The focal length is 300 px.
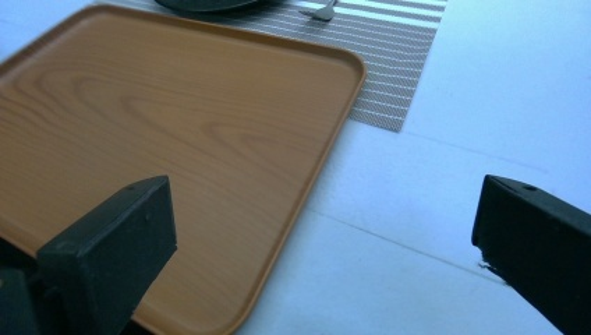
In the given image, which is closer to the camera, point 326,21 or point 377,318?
point 377,318

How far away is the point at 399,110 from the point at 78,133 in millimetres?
284

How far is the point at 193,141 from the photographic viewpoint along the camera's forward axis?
9.92 inches

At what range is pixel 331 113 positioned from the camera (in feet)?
0.838

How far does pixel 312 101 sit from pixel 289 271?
5.71 inches

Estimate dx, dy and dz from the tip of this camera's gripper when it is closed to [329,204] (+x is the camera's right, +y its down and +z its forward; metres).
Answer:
(0.016, 0.020, 0.101)

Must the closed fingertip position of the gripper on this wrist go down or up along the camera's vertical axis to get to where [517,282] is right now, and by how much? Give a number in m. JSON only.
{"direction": "down", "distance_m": 0.024}

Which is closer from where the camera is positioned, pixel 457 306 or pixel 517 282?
pixel 517 282

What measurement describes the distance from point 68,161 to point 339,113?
232 millimetres

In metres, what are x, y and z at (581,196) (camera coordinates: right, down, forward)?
(0.192, 0.019, 0.201)

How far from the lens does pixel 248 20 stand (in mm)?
348

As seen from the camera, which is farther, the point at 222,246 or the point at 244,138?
the point at 244,138

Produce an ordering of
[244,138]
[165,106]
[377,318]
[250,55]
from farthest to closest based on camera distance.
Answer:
[250,55] → [165,106] → [244,138] → [377,318]

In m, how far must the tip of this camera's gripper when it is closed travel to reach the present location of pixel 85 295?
0.076

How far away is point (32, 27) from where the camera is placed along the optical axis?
397mm

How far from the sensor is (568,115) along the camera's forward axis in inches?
9.33

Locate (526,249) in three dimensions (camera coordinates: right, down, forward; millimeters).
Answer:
(58, 21, 75)

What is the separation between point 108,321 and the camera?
6.1 centimetres

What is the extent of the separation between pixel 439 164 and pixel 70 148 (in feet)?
1.003

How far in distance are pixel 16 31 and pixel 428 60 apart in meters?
0.508

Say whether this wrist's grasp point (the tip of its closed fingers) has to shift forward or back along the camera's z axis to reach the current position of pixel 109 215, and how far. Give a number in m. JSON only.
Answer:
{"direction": "back", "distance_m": 0.046}

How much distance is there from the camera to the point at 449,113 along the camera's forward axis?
9.79 inches

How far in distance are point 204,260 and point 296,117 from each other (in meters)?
0.133

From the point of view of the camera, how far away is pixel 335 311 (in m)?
0.174

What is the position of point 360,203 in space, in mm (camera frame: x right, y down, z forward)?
(46, 25, 212)

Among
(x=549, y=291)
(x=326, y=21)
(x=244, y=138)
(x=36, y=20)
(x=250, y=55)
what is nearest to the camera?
(x=549, y=291)

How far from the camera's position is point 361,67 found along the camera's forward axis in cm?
27.2
